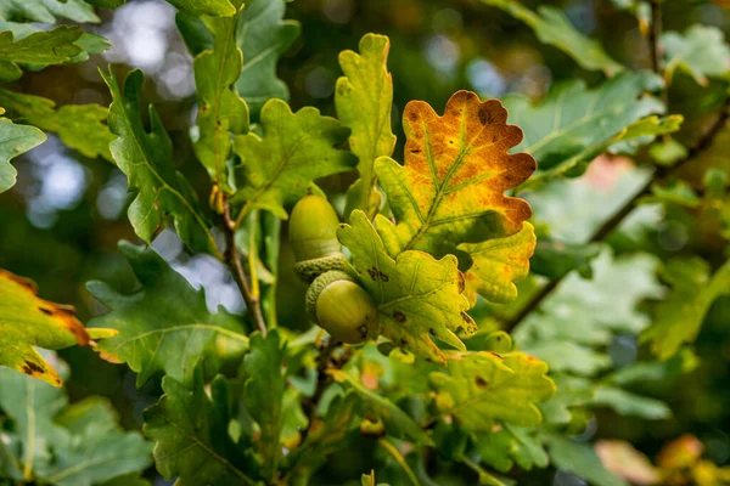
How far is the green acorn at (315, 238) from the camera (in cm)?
56.2
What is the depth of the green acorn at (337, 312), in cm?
53.7
